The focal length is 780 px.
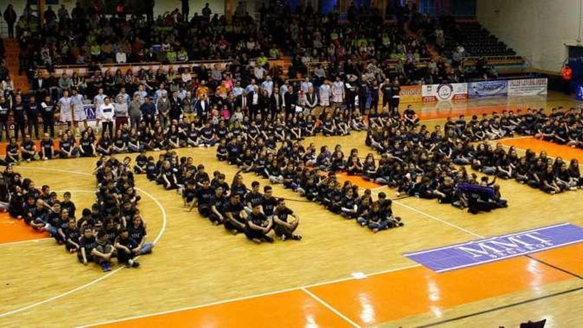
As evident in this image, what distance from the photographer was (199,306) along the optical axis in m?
16.4

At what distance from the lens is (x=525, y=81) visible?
160 feet

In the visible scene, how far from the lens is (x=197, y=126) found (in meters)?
33.8

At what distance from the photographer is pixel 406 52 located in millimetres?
47531

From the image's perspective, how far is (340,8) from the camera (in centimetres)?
5309

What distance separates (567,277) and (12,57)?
32.0 metres

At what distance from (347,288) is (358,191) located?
21.7 ft

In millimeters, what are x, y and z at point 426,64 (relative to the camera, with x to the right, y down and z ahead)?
(8373, -6141, 48031)

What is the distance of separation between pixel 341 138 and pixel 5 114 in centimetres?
1417

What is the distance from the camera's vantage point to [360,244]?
801 inches

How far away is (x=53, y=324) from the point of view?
15.4 m

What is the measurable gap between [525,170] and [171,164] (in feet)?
39.6

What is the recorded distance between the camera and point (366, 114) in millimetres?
39688

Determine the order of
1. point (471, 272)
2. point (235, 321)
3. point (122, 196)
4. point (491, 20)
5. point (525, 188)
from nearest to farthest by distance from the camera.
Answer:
point (235, 321) < point (471, 272) < point (122, 196) < point (525, 188) < point (491, 20)

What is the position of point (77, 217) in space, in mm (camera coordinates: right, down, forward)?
(-6200, 1552, 22484)

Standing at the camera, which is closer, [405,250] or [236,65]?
[405,250]

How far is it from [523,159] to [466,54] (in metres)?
26.2

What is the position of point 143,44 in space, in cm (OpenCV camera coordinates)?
(-785, -636, 4122)

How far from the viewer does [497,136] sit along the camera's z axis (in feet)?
113

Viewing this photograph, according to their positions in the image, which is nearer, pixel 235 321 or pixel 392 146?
pixel 235 321

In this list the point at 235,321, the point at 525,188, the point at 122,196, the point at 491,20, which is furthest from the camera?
the point at 491,20

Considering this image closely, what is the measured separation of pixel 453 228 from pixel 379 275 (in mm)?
4394

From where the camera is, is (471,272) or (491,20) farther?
(491,20)
